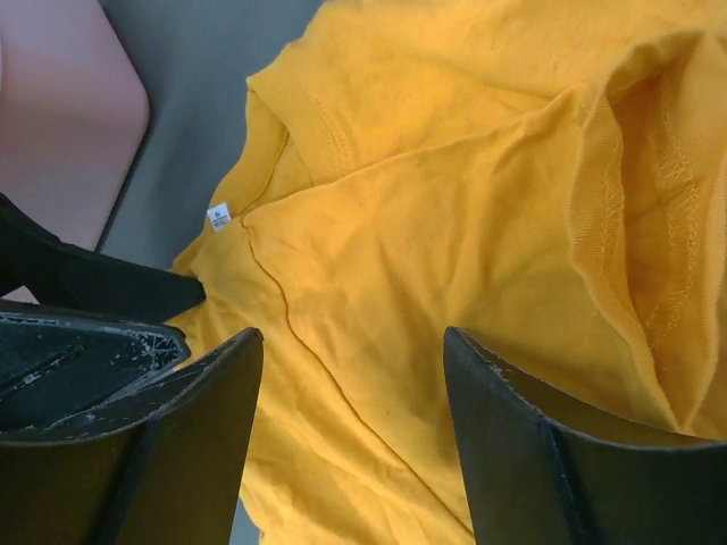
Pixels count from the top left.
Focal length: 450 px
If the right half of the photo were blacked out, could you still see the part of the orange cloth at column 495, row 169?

no

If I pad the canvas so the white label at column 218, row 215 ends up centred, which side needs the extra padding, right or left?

left

